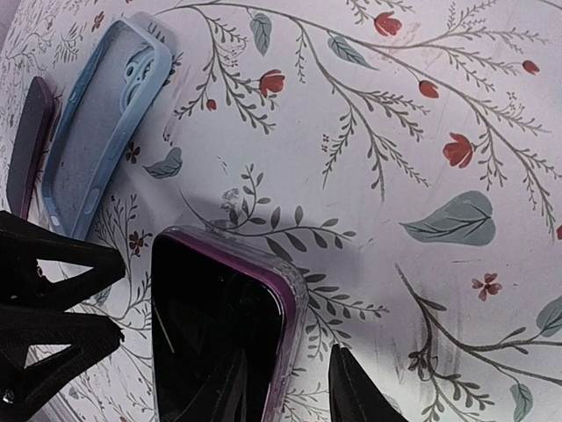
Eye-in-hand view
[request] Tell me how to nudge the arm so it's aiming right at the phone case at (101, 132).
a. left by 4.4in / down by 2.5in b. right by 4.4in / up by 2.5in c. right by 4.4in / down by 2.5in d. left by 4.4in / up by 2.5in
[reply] d. left by 4.4in / up by 2.5in
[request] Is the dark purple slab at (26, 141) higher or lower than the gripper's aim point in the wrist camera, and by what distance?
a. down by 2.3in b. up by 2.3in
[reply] b. up by 2.3in
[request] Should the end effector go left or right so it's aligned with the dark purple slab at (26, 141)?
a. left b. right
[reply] a. left
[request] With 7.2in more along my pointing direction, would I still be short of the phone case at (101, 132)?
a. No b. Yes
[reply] a. No
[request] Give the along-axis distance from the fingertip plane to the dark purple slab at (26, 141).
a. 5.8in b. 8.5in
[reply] a. 5.8in
